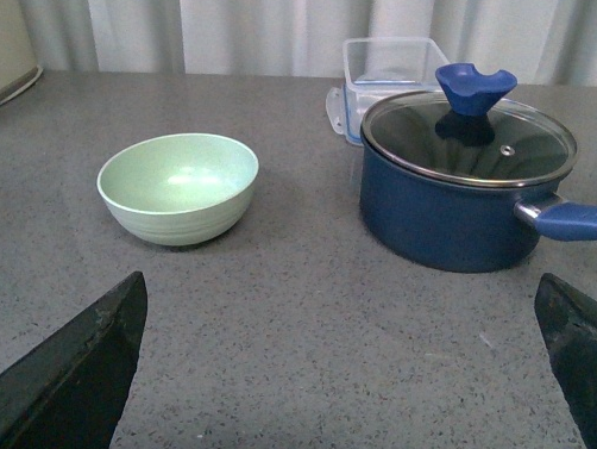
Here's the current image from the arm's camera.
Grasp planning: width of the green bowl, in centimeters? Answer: 12.3 centimetres
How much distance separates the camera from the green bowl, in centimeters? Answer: 45.8 centimetres
